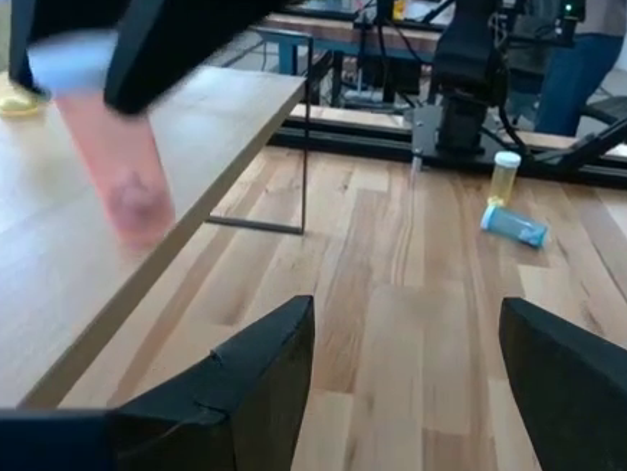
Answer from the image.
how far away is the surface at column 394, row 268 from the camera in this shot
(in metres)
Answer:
About 0.409 metres.
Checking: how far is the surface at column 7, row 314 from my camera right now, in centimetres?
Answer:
About 14.6 centimetres.
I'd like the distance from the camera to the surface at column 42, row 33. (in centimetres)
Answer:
About 15.3 centimetres.
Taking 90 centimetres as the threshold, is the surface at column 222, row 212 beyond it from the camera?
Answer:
No.
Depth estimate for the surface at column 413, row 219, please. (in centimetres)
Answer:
About 48.0 centimetres.
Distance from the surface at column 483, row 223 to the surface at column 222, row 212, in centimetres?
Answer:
About 26.5 centimetres.
